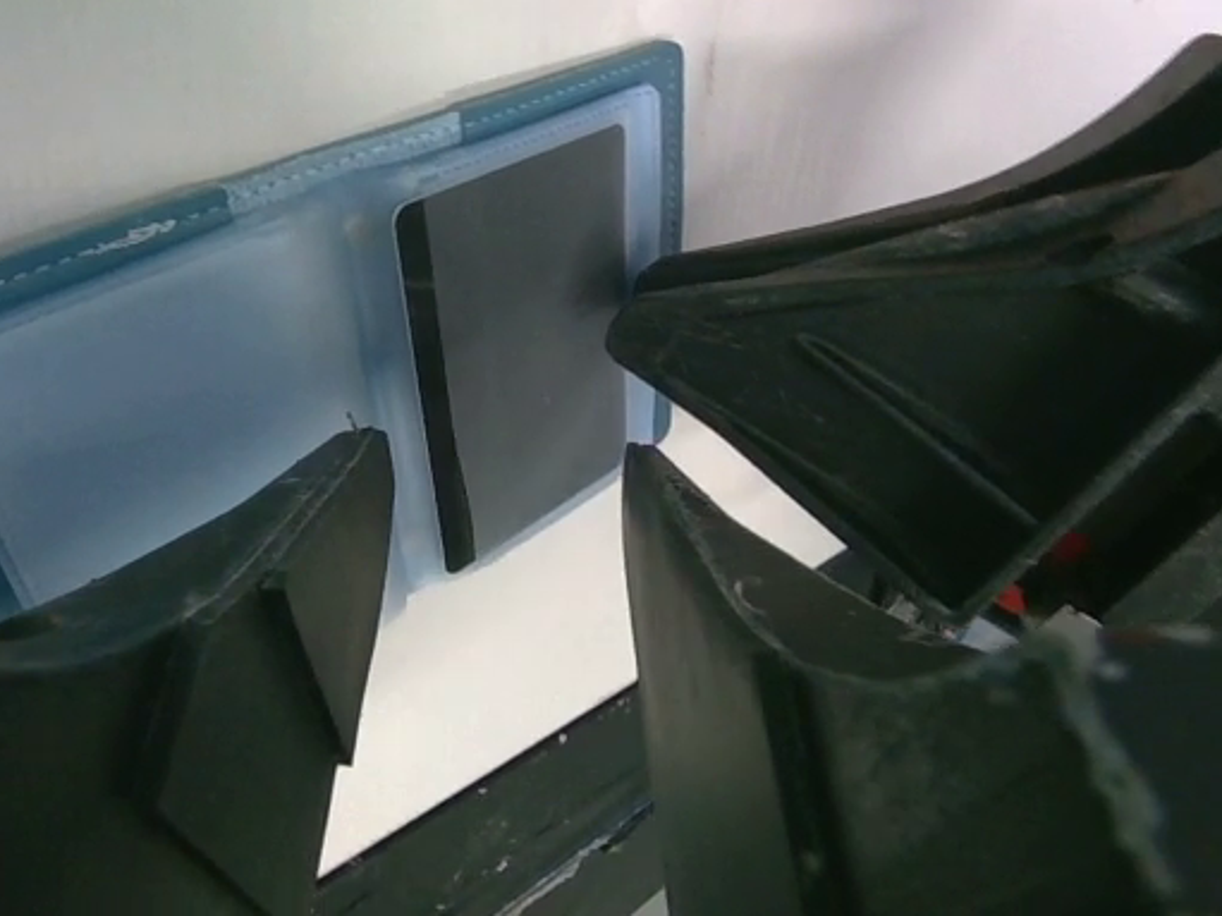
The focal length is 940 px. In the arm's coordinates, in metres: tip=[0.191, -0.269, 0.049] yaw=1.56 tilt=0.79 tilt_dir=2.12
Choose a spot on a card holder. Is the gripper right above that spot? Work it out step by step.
Card holder: at (39, 412)
Spot straight below the gripper: (397, 377)
Error right in the picture ≈ -0.058 m
Error up in the picture ≈ 0.015 m (as if seen from straight overhead; perspective puts the point's pixel below the landing spot)
Picture right, in the arm's axes = (cos(yaw), sin(yaw)) = (cos(1.56), sin(1.56)) = (0.011, 1.000)
Picture up, in the arm's axes = (-sin(yaw), cos(yaw)) = (-1.000, 0.011)
Move = error right · picture right + error up · picture up = -0.058 · (0.011, 1.000) + 0.015 · (-1.000, 0.011) = (-0.016, -0.058) m
Goal = tip + move = (0.191, -0.269) + (-0.016, -0.058) = (0.175, -0.327) m
Distance to move = √((-0.016)² + (-0.058)²) = 0.060 m
Lined up (within 0.02 m)? 0.060 ≥ 0.02, so no
